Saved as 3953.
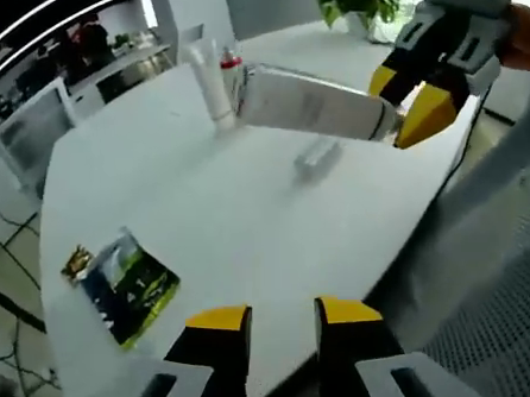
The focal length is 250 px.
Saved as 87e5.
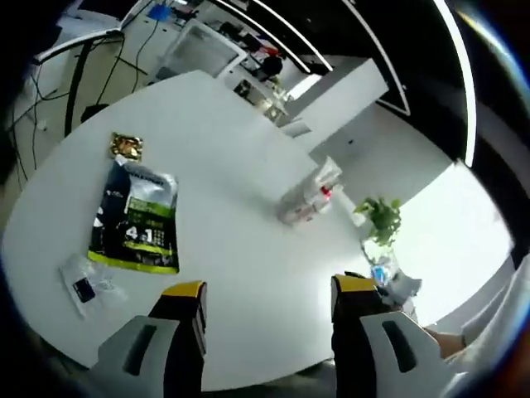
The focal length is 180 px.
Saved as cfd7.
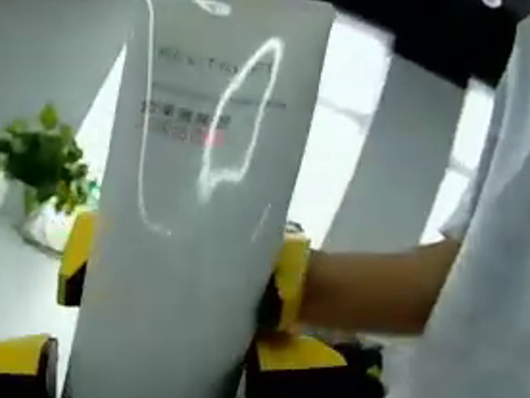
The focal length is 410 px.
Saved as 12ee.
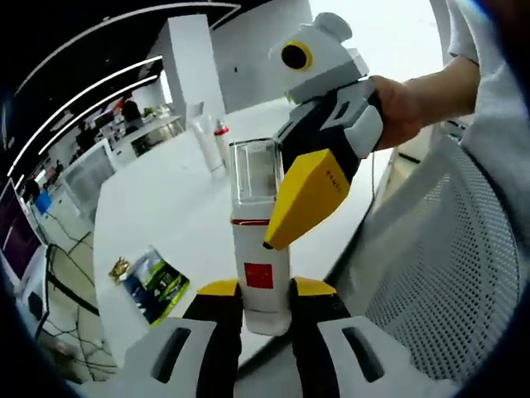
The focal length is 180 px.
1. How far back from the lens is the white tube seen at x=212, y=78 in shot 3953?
39 centimeters.
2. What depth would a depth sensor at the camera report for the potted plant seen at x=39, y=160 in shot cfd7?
106 centimeters.
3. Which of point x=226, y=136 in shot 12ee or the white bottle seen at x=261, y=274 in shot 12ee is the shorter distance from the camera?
The white bottle seen at x=261, y=274 in shot 12ee.
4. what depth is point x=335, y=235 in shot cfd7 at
270 centimeters.
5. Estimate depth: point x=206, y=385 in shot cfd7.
9 centimeters.
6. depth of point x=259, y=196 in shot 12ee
9 centimeters.
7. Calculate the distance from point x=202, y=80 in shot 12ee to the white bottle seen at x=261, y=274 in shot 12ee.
322 centimeters.
